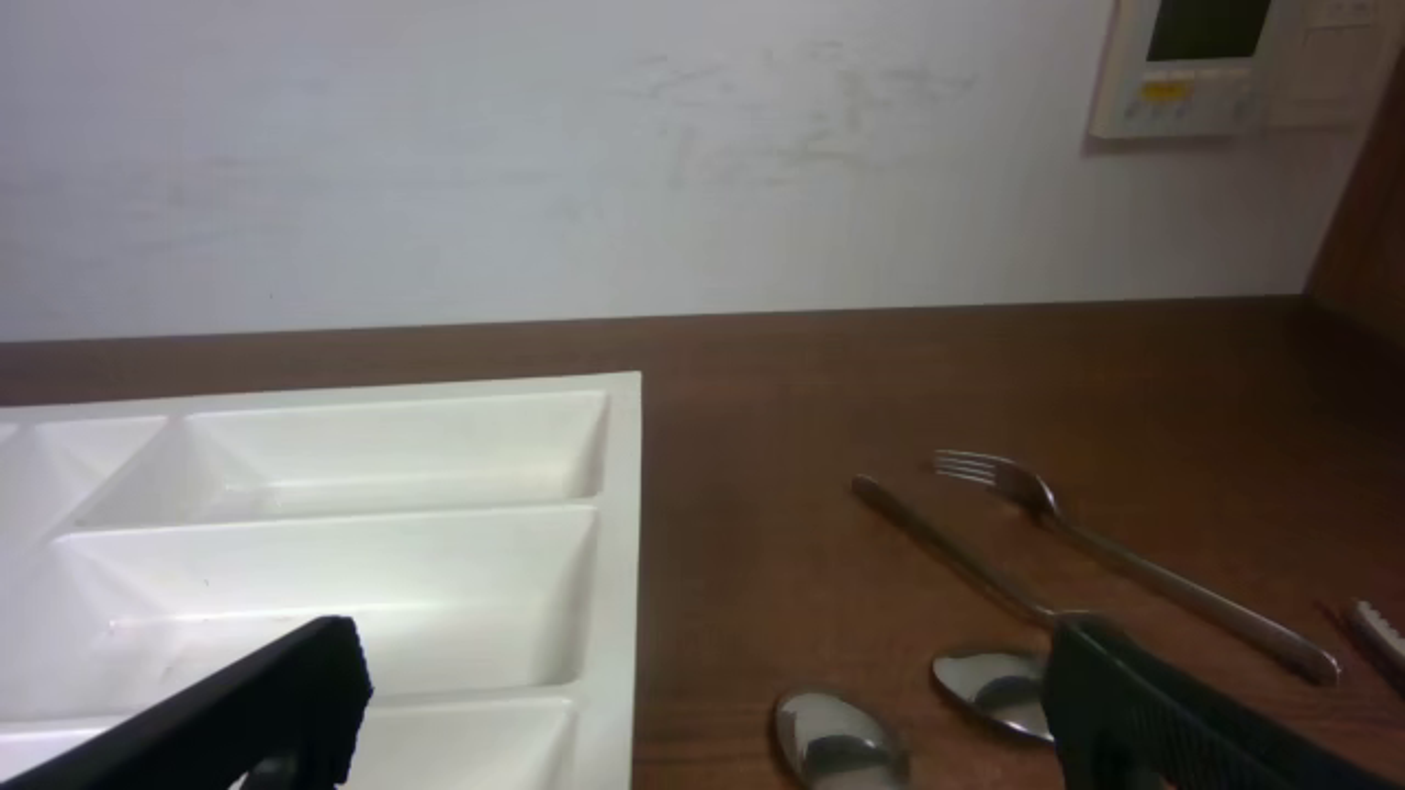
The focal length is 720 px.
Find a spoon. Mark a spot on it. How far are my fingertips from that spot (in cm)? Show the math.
Where the fingertips would meet: at (694, 653), depth: about 9.5 cm
Spoon: at (846, 755), depth: about 26.3 cm
Forward = object depth - fingertip depth = 26.3 - 9.5 = 16.8 cm
Right of the fingertips: about 5.6 cm
Down from the fingertips: about 10.0 cm
Total distance = sqrt(forward^2 + right^2 + down^2) = sqrt(16.8^2 + 5.6^2 + 10.0^2) = 20.3 cm
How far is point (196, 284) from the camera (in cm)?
61.0
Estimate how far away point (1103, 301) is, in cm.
62.0
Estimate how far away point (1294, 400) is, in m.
0.471
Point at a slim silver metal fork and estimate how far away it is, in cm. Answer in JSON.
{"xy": [988, 470], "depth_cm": 41.0}
